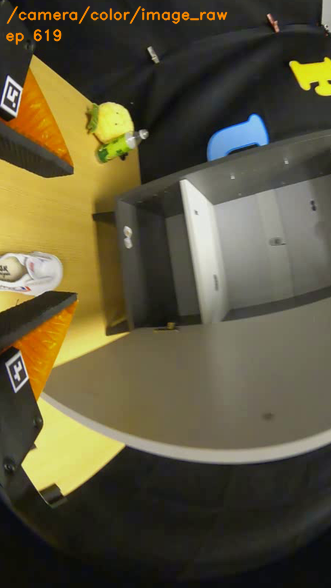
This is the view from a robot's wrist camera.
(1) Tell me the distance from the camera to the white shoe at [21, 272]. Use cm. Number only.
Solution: 38.8
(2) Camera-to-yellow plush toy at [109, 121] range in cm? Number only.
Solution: 60.5
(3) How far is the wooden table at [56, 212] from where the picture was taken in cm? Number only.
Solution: 52.8
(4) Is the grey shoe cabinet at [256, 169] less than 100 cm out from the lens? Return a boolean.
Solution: True
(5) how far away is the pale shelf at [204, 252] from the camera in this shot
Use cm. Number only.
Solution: 56.8
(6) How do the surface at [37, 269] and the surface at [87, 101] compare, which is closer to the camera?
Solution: surface at [37, 269]
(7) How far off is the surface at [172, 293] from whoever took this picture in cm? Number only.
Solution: 83.9
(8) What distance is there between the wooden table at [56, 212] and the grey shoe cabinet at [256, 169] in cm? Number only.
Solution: 57.7
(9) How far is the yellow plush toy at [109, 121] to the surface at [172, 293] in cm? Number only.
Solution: 62.4
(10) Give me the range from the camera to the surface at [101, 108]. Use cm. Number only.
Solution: 60.0
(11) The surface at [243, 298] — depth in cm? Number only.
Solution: 75.1
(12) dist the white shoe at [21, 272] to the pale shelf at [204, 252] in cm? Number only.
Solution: 46.7
